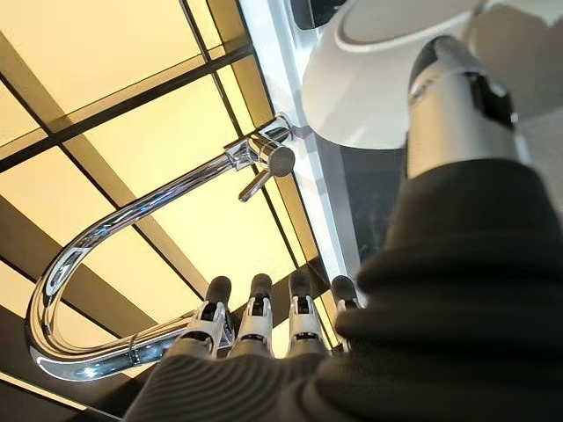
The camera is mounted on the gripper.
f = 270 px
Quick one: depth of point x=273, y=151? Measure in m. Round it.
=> I'd say 0.34 m.
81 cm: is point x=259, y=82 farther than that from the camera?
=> No.
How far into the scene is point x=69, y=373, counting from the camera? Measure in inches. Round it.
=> 8 in, roughly.
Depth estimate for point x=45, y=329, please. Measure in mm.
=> Roughly 236 mm from the viewpoint.
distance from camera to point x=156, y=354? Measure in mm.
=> It's about 214 mm away.
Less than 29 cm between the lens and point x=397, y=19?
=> Yes.
